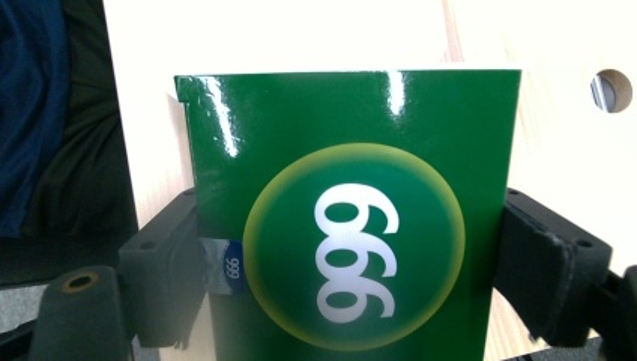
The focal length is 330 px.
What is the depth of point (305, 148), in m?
0.076
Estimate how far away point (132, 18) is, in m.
0.317
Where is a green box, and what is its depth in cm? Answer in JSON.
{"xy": [350, 161], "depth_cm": 7.6}
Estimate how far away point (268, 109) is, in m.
0.074
